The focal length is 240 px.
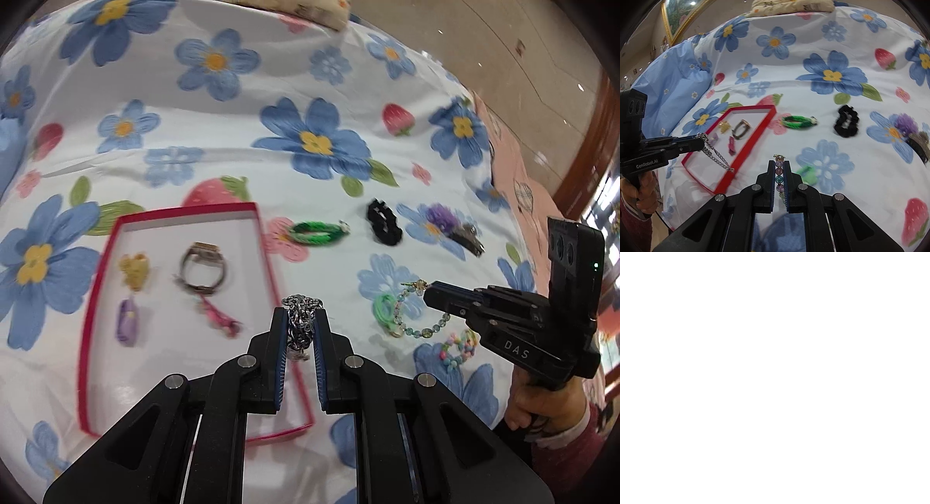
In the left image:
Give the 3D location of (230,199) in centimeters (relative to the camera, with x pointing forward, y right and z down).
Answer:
(35.4, -10.6, -8.6)

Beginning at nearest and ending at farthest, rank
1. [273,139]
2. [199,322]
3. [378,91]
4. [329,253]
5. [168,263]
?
1. [199,322]
2. [168,263]
3. [329,253]
4. [273,139]
5. [378,91]

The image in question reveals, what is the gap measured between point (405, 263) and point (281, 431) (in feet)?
0.942

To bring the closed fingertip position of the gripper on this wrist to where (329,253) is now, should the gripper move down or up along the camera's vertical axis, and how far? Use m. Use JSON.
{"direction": "up", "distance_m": 0.037}

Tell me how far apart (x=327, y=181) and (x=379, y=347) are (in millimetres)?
304

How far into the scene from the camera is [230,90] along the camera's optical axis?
1.322 ft

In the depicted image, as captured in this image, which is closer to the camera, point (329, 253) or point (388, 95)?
point (329, 253)

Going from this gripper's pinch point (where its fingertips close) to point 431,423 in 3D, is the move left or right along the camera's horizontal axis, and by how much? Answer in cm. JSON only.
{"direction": "right", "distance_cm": 3.8}

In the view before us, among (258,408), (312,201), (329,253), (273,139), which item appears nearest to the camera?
(258,408)

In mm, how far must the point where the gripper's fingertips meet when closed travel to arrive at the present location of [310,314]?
9

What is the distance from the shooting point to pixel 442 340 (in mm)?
259

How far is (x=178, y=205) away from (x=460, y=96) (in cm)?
91.5

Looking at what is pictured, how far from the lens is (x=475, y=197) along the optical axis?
0.580 metres

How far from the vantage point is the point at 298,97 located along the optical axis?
18.68 inches

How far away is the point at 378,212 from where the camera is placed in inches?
15.16

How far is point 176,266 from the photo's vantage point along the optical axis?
10.58 inches

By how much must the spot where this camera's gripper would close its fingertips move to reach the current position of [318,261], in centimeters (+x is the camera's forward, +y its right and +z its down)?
(18.3, 2.6, -2.8)

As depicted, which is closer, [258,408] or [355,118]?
[258,408]

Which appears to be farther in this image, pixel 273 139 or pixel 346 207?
pixel 273 139

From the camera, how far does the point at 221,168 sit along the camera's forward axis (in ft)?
1.275

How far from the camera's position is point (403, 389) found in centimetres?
6.8

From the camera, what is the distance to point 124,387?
15.7cm

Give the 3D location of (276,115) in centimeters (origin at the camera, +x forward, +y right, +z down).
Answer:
(47.8, -5.2, -31.8)

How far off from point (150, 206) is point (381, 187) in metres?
0.448

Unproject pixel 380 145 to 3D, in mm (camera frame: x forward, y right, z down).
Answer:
(572, 221, -295)

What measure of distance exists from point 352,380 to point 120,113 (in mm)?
584

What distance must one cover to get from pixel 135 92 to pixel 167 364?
1.668 feet
